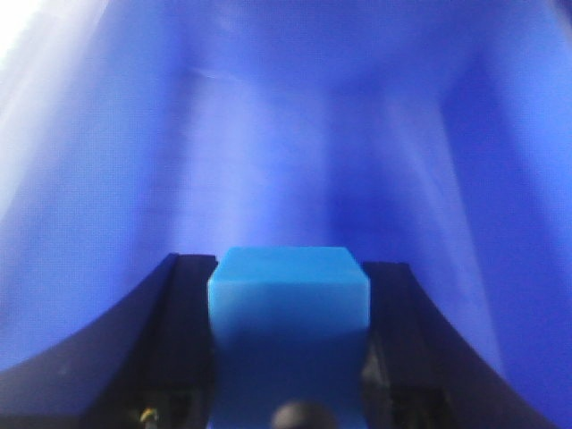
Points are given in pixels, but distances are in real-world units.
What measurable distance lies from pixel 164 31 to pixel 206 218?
171 millimetres

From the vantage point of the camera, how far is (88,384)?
62mm

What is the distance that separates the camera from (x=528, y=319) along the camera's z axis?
1.043 ft

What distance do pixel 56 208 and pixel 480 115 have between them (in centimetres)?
35.1

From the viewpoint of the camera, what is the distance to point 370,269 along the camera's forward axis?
0.352ft

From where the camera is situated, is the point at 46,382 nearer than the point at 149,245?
Yes

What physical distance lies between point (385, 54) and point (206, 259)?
1.206 ft

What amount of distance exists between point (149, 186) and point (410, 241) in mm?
233

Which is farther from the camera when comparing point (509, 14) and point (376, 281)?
point (509, 14)

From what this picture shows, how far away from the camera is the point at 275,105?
451 mm

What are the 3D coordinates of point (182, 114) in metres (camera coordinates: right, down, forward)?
(-0.091, -0.082, 0.427)

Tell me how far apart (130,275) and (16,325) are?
15.5 cm

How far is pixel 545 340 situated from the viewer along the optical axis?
11.95 inches

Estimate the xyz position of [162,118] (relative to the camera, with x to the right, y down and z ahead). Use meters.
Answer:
(-0.107, -0.076, 0.413)

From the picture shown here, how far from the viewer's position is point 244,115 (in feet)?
1.443

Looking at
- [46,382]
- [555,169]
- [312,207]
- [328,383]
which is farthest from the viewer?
[312,207]

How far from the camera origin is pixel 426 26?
1.291ft

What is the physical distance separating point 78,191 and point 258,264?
0.174 m

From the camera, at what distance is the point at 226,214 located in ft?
1.251

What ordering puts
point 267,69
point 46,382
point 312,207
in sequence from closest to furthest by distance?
point 46,382 < point 312,207 < point 267,69

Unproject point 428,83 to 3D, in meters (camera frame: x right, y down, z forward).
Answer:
(0.155, -0.119, 0.453)

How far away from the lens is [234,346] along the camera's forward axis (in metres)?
0.089

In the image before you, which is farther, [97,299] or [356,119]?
[356,119]
